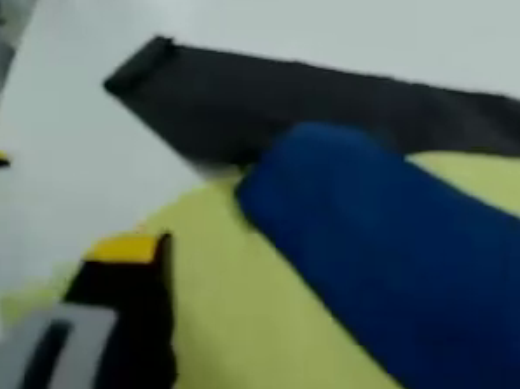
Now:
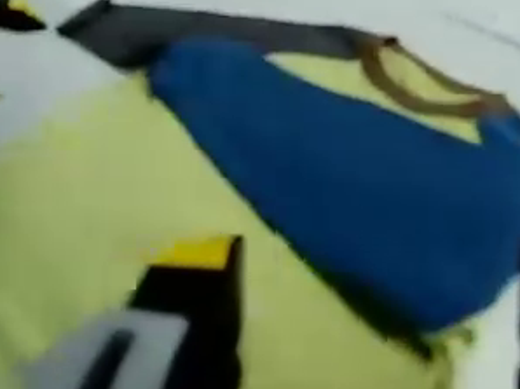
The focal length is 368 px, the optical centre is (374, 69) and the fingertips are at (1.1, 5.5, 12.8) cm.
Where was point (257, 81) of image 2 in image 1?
[412, 209]
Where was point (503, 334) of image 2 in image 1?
out of view
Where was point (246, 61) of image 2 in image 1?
[387, 169]
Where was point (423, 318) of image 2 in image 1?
out of view
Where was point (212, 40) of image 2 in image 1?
[332, 132]
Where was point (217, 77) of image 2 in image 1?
[351, 204]
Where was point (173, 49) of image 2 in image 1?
[279, 148]
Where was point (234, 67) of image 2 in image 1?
[373, 181]
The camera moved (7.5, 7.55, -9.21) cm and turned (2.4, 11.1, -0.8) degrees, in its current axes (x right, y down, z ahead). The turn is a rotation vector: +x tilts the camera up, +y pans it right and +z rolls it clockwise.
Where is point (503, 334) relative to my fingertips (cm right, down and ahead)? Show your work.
Match in image 1: out of view, so can't triangulate
Depth: about 14.1 cm
Right of the camera: about 6.5 cm
Down from the camera: about 13.3 cm
From the fingertips = (right, down, depth) - fingertips = (6.5, 13.3, 14.1) - (1.1, 5.5, 12.8) = (5.4, 7.8, 1.3) cm
Between the fingers? no
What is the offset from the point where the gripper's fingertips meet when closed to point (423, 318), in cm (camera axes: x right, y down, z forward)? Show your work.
Match in image 1: out of view, so can't triangulate
Depth: about 13.6 cm
Right of the camera: about 2.2 cm
Down from the camera: about 11.1 cm
From the fingertips = (right, down, depth) - fingertips = (2.2, 11.1, 13.6) - (1.1, 5.5, 12.8) = (1.1, 5.6, 0.8) cm
Between the fingers? no
